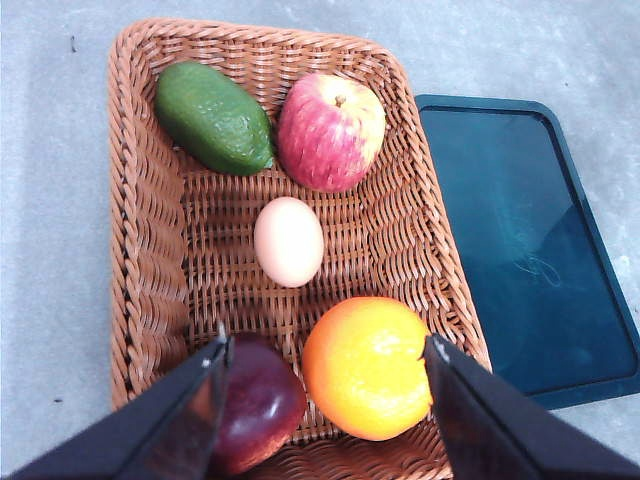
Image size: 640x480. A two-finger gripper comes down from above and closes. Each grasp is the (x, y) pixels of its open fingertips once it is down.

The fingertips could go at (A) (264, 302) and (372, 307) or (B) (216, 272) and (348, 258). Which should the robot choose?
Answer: B

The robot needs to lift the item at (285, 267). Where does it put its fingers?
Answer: [[234, 249], [330, 252]]

